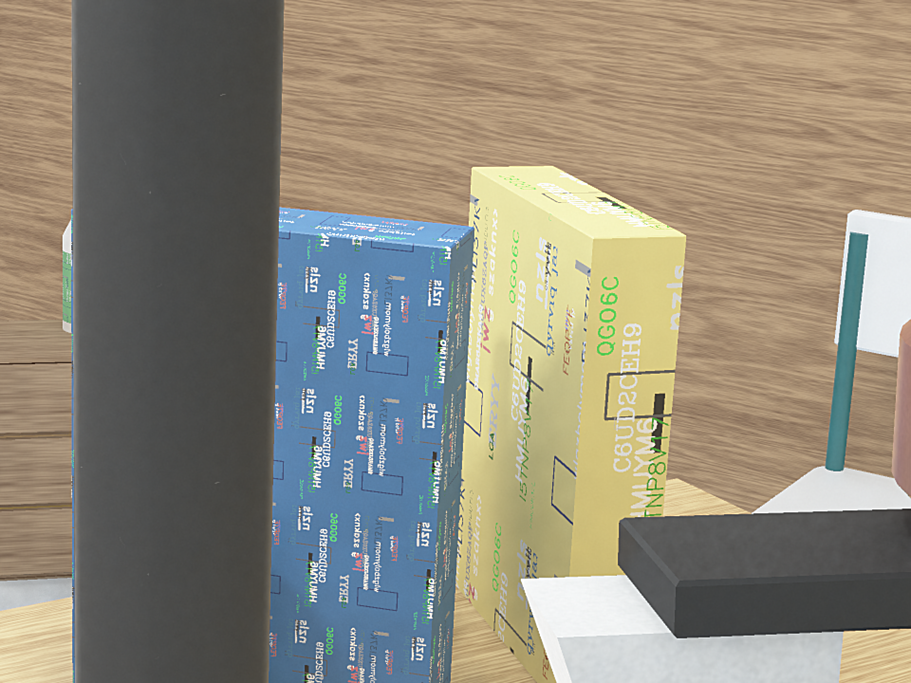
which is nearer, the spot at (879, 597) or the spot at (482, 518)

spot at (879, 597)

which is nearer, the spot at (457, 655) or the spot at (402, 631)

spot at (402, 631)

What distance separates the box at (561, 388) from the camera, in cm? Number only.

111.0

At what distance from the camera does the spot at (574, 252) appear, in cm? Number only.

108.4

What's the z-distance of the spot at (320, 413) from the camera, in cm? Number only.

101.6

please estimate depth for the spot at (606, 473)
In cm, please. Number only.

110.0

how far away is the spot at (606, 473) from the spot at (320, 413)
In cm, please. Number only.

18.0

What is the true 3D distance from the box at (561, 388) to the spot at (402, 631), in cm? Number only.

17.0

